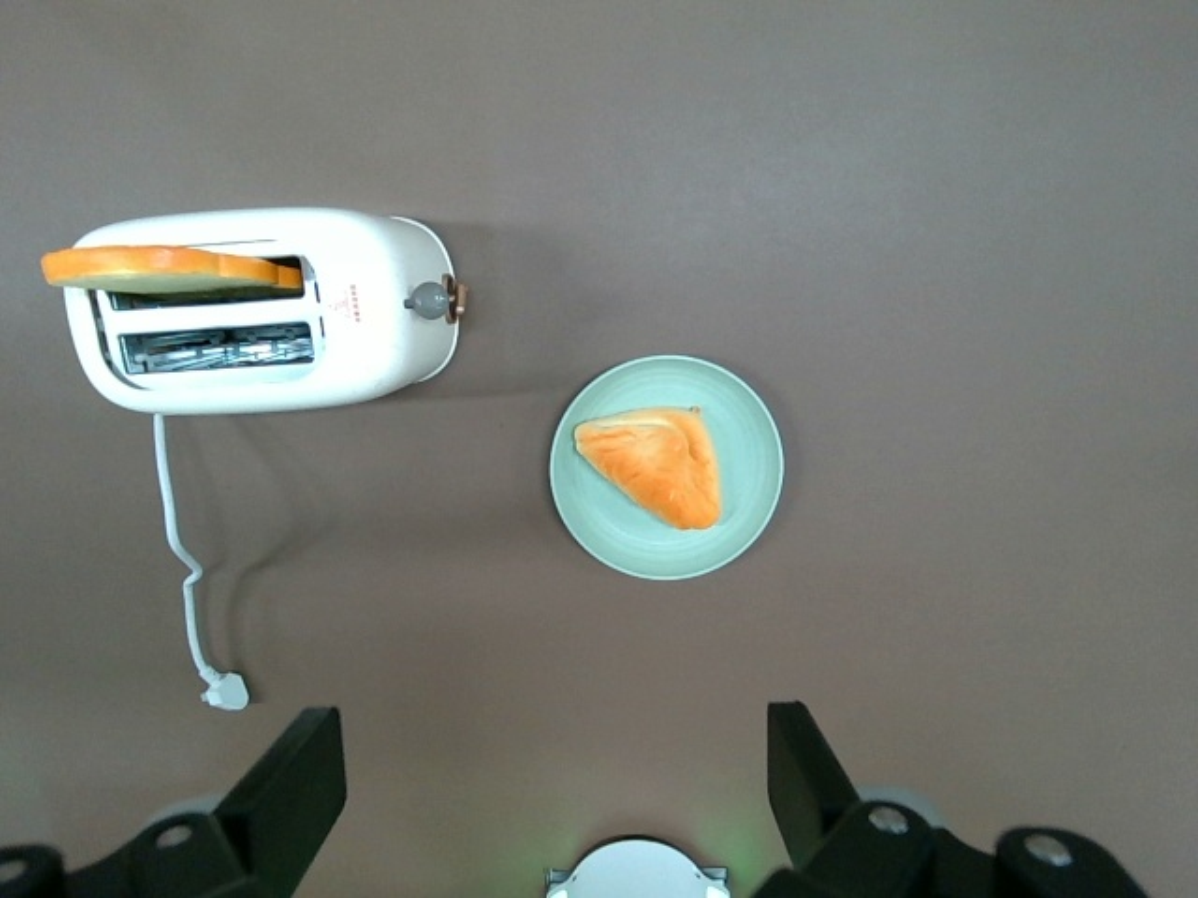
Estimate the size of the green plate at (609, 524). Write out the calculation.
True size: about 20.2 cm
Opposite edges: (551, 467), (783, 467)
Apparent size = 783 - 551 = 232 px
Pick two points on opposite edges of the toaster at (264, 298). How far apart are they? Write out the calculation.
True size: about 12.7 cm
Opposite edges: (260, 210), (270, 410)
Apparent size = sqrt((270 - 260)^2 + (410 - 210)^2) = 200 px
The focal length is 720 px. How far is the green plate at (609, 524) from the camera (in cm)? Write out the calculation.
Distance = focal length * true size / apparent size = 720 * 20.2 / 232 = 62.7 cm
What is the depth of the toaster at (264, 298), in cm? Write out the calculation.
Distance = focal length * true size / apparent size = 720 * 12.7 / 200 = 45.7 cm
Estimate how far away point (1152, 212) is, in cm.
58.4
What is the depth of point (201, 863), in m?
0.09
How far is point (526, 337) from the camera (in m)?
0.62
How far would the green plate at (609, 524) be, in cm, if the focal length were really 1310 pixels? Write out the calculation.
Distance = focal length * true size / apparent size = 1310 * 20.2 / 232 = 114.1 cm
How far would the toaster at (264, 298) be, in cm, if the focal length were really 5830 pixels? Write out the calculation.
Distance = focal length * true size / apparent size = 5830 * 12.7 / 200 = 370.2 cm
